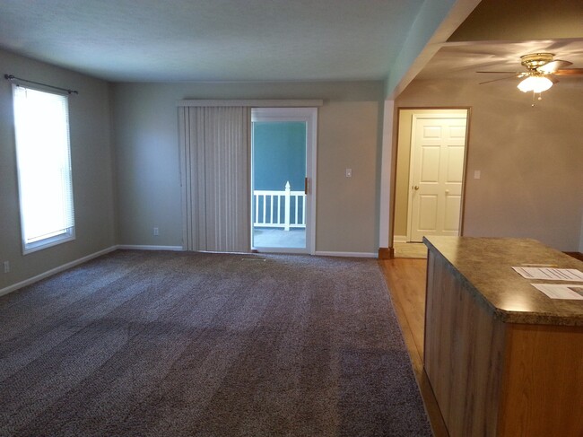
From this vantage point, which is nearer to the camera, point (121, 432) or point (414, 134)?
point (121, 432)

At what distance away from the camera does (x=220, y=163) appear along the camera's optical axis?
576 centimetres

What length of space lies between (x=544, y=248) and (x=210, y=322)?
7.94 feet

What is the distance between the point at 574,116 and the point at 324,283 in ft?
12.5

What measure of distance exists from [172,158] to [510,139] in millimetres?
4481

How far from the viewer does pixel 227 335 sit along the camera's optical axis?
10.4 ft

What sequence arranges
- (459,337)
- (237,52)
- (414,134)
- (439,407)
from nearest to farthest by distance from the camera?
(459,337) < (439,407) < (237,52) < (414,134)

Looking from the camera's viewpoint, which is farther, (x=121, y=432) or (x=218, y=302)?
(x=218, y=302)

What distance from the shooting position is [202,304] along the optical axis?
12.5ft

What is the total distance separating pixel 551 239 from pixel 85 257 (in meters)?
6.03

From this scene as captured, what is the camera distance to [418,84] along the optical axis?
5363 mm

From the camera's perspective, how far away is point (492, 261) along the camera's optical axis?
2039mm

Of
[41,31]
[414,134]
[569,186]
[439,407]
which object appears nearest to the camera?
[439,407]

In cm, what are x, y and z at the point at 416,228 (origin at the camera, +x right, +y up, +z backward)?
(202, -16, -679)

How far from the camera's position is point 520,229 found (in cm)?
550

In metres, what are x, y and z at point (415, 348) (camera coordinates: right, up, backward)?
(0.88, -0.92, -2.99)

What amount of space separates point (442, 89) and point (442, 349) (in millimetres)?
4042

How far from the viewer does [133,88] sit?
5.82 meters

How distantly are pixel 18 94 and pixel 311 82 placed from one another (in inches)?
130

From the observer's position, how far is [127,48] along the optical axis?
3.91 m

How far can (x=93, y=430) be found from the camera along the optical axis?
2.06m

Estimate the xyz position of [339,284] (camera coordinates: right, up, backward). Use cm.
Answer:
(51, -70, -446)
